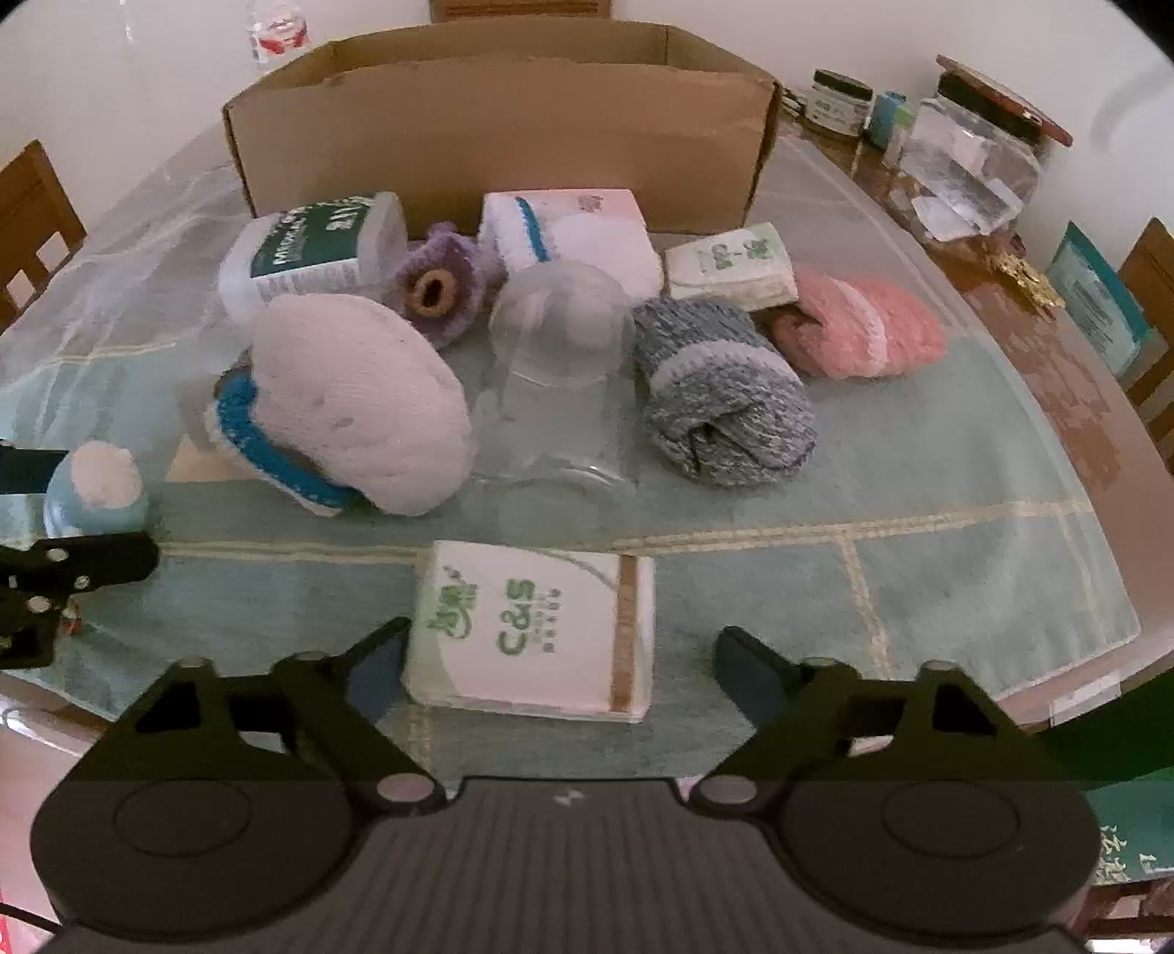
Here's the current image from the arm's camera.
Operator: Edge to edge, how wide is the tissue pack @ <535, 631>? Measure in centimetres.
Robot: 4.0cm
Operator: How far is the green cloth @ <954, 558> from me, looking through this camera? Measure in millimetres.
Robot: 167mm
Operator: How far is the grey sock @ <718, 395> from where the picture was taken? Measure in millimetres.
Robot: 156mm
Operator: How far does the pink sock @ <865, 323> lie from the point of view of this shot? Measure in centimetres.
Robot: 18.9cm
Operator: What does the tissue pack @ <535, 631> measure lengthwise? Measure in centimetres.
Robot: 5.8cm
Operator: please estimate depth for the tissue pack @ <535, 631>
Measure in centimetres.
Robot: 12.6cm
